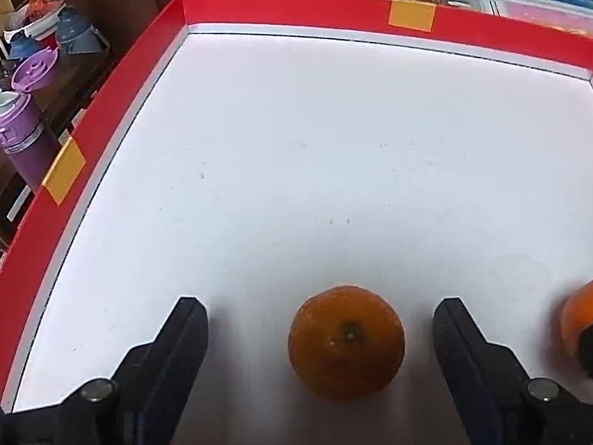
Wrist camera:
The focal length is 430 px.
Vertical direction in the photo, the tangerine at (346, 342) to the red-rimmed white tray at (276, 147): up.
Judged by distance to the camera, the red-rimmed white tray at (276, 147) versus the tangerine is farther.
